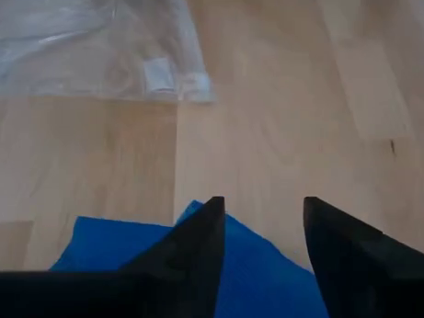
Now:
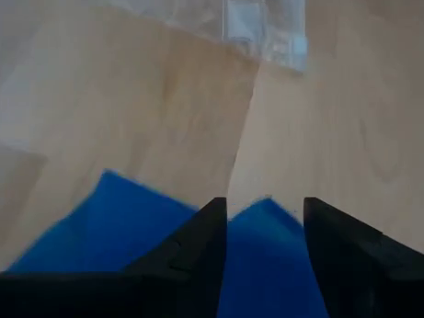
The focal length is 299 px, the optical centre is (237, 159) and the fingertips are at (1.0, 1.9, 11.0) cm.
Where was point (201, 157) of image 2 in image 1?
[149, 187]
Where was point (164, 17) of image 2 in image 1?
[94, 93]
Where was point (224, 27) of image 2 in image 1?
[143, 84]
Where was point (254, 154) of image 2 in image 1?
[187, 173]
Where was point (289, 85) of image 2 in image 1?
[203, 113]
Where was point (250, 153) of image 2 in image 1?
[184, 173]
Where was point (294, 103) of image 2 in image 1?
[210, 126]
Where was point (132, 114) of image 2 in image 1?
[88, 170]
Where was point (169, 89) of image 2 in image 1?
[112, 144]
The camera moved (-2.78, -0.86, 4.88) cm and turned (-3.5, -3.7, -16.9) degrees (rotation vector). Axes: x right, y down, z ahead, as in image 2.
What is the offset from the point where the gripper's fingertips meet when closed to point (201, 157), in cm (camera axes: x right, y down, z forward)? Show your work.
In image 1: (149, 187)
Lens distortion: small
With the camera's turn undone = (149, 187) rotated by (3.5, 3.7, 16.9) degrees = (168, 145)
Parallax in x = 168 - 201 = -33 px
Pixels from centre = 168 - 237 = -69 px
Depth = (focal length * move right - pixels from centre * move ahead) / parallax = (299 * (-2.78) - (-69) * 4.88) / (-33) = (-831.22 - (-336.72)) / (-33) = -494.5 / (-33) = 15.0 cm
Right of the camera = (x - centre x) * depth / focal length = (201 - 237) * 15.0 / 299 = -1.8 cm
Down from the camera = (y - centre y) * depth / focal length = (157 - 159) * 15.0 / 299 = -0.1 cm
Offset = (right, down, depth) - fingertips = (-1.8, -0.1, 15.0) - (1.0, 1.9, 11.0) = (-2.8, -2.0, 4.0) cm
Between the fingers? no
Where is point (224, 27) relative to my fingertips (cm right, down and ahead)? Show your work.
In image 1: (143, 84)
Lens distortion: small
With the camera's turn undone = (143, 84) rotated by (3.5, 3.7, 16.9) degrees = (190, 44)
Parallax in x = 190 - 224 = -34 px
Pixels from centre = 190 - 237 = -47 px
Depth = (focal length * move right - pixels from centre * move ahead) / parallax = (299 * (-2.78) - (-47) * 4.88) / (-34) = (-831.22 - (-229.36)) / (-34) = -601.86 / (-34) = 17.7 cm
Right of the camera = (x - centre x) * depth / focal length = (224 - 237) * 17.7 / 299 = -0.8 cm
Down from the camera = (y - centre y) * depth / focal length = (27 - 159) * 17.7 / 299 = -7.8 cm
Offset = (right, down, depth) - fingertips = (-0.8, -7.8, 17.7) - (1.0, 1.9, 11.0) = (-1.8, -9.7, 6.7) cm
Between the fingers? no
